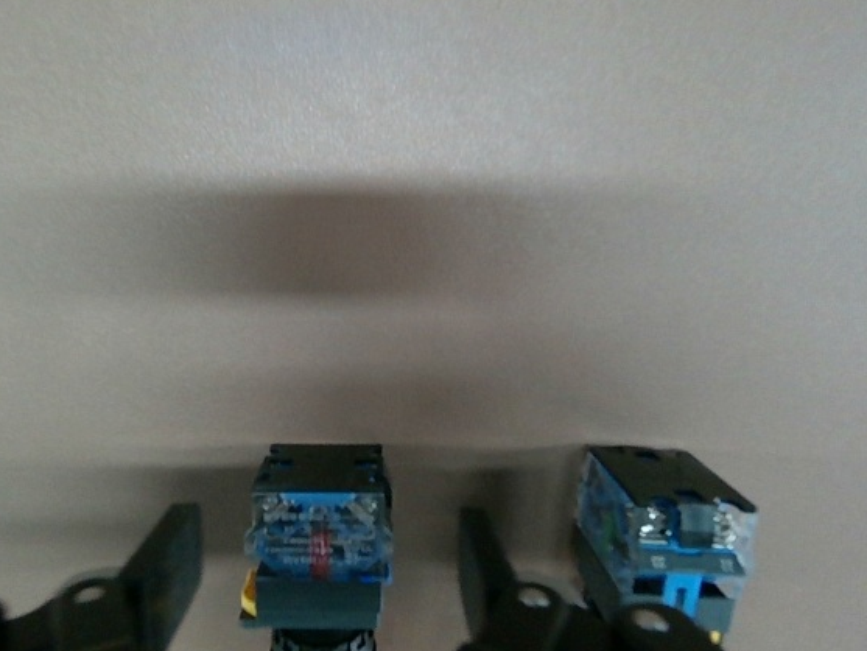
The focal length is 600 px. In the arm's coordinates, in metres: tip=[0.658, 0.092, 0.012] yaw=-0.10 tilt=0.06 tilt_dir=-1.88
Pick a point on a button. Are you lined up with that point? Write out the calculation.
Button: pixel (321, 539)
Spot straight below the gripper: (333, 534)
Offset right in the image ≈ -0.002 m
Offset up in the image ≈ 0.008 m
Image right, in the arm's axes = (cos(yaw), sin(yaw)) = (cos(-0.10), sin(-0.10)) = (0.995, -0.100)
Image up, in the arm's axes = (-sin(yaw), cos(yaw)) = (0.100, 0.995)
Move = offset right * image right + offset up * image up = -0.002 * (0.995, -0.100) + 0.008 * (0.100, 0.995) = (-0.001, 0.008) m
New position = tip + move = (0.658, 0.092) + (-0.001, 0.008) = (0.657, 0.100) m
Length of the move = sqrt((-0.001)^2 + 0.008^2) = 0.008 m
Lined up (within 0.02 m)? 0.008 < 0.02, so yes
